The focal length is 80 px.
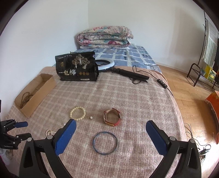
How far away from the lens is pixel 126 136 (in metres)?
0.221

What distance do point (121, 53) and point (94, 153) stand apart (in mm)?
897

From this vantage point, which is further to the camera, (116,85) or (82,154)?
(116,85)

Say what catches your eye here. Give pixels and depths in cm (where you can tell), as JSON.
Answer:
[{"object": "folded quilt", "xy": [105, 37], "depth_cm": 89.4}, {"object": "brown-strap watch", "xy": [111, 118], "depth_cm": 26.5}, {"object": "cream bead bracelet", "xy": [77, 113]}, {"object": "dark bangle", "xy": [105, 143]}]

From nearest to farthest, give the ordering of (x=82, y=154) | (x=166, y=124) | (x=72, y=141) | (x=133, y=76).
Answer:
(x=82, y=154) < (x=72, y=141) < (x=166, y=124) < (x=133, y=76)

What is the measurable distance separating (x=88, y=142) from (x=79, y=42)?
46.65 inches

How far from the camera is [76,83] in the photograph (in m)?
0.399

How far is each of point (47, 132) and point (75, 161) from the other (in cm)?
14.2

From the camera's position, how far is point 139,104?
0.995 ft

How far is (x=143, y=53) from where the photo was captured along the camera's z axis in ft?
2.943

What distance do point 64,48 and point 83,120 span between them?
37.48 inches

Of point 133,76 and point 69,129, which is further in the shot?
point 133,76

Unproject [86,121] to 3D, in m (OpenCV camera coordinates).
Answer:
(-0.076, 0.085, 0.254)

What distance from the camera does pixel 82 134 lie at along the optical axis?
0.223 m

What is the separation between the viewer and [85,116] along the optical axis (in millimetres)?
271

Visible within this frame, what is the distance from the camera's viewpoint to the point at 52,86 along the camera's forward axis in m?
0.369

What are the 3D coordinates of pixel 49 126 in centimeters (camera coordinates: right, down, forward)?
(-21.8, 11.3, 22.8)

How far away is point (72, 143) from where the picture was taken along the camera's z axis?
198 millimetres
